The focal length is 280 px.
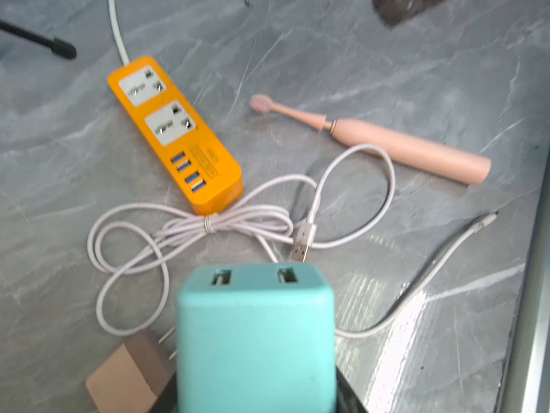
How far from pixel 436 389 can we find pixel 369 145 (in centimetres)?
18.6

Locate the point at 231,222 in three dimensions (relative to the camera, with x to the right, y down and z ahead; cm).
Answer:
(-3.6, 1.2, 22.8)

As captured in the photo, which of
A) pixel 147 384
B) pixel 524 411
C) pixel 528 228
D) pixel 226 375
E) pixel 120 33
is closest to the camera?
pixel 226 375

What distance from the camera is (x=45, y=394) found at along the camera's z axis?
188 millimetres

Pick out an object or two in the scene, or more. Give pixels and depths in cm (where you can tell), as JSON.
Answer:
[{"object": "teal adapter", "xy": [256, 344], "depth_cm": 6.6}, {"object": "strip", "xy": [176, 137], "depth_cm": 24.0}, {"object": "cable", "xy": [212, 228]}]

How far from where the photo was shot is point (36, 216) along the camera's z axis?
0.778ft

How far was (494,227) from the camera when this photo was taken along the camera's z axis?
262mm

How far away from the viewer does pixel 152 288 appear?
0.725ft

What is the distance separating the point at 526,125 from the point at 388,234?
0.193 meters

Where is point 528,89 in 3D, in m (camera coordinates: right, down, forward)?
(0.271, -0.116, 0.326)

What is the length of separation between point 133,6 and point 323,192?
31.8cm

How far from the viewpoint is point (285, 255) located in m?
0.240

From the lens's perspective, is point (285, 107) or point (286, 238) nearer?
point (286, 238)

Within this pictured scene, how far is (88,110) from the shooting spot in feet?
0.928

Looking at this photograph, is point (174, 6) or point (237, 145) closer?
point (237, 145)

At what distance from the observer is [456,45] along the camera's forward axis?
1.136 feet

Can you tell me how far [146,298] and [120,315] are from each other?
0.072ft

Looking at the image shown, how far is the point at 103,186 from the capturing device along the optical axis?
0.252 m
